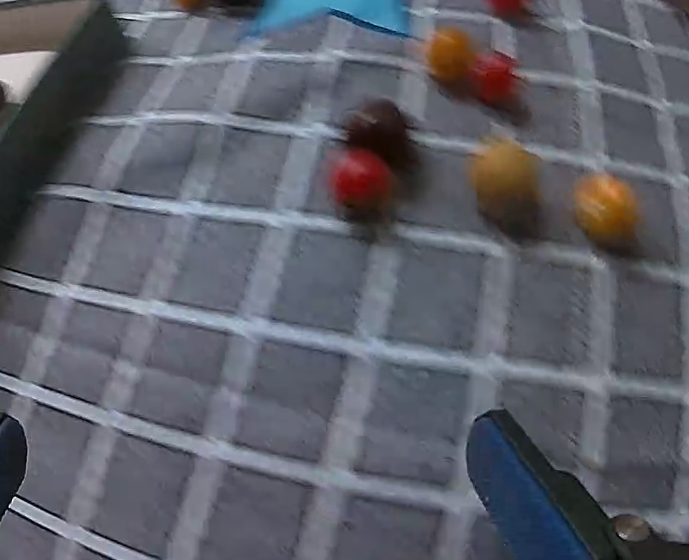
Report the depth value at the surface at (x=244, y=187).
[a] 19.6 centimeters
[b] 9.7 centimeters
[a]
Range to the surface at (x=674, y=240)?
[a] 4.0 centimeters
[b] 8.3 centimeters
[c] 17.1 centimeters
[c]
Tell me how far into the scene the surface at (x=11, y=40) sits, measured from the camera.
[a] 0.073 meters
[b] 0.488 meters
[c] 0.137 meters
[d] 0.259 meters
[d]
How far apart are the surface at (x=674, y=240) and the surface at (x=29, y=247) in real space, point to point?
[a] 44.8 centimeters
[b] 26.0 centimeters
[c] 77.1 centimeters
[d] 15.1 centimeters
[b]
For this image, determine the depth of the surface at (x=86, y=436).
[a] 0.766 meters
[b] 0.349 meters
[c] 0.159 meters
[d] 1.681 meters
[c]
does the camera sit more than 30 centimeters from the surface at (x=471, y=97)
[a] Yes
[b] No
[b]
